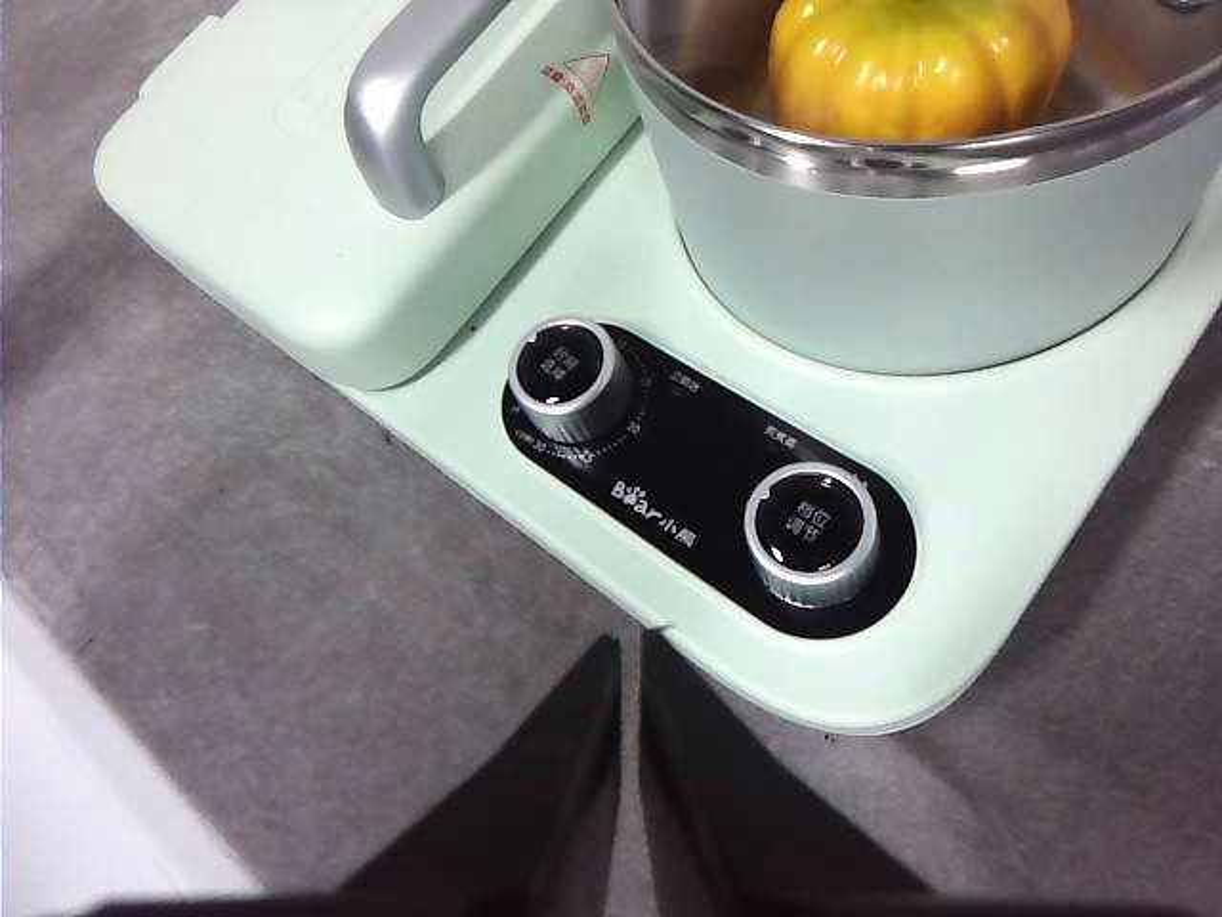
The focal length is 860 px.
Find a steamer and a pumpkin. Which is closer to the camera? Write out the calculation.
Steamer: at (955, 266), depth ~ 19.7 cm
Pumpkin: at (919, 58), depth ~ 22.5 cm
Depths: 19.7 < 22.5
Answer: steamer
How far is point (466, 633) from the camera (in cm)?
30.5
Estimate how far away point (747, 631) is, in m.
0.224
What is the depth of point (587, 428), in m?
0.250
